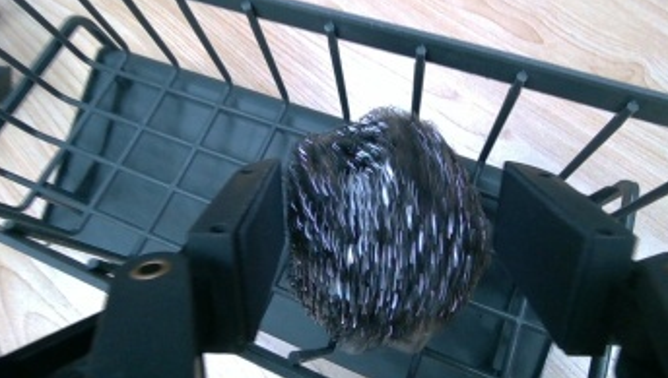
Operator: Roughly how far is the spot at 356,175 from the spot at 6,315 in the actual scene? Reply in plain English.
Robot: 21.0 cm or so.
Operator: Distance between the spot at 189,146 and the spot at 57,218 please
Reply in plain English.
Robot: The distance is about 7.8 cm.
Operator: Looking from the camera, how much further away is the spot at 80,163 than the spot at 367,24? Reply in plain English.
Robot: 8.4 cm more distance.
